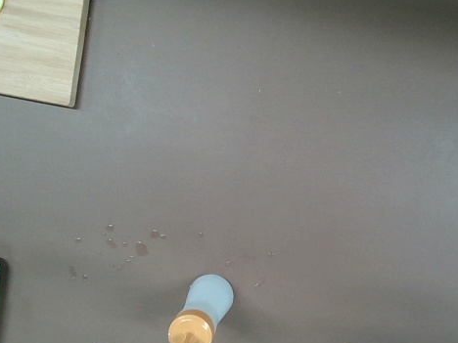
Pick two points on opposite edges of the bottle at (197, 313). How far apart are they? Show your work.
Physical span ≈ 4.6 cm
Edge pixels: (184, 307), (217, 324)
Apparent span = √((217 - 184)² + (324 - 307)²) = 37 px
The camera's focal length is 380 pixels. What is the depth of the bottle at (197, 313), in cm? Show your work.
Distance = focal length × physical span / apparent span = 380 × 4.6 / 37 = 47.2 cm
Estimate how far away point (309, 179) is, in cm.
58.1
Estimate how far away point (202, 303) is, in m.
0.496
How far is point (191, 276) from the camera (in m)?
0.605
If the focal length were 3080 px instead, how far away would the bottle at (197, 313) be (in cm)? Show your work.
Distance = focal length × physical span / apparent span = 3080 × 4.6 / 37 = 382.9 cm
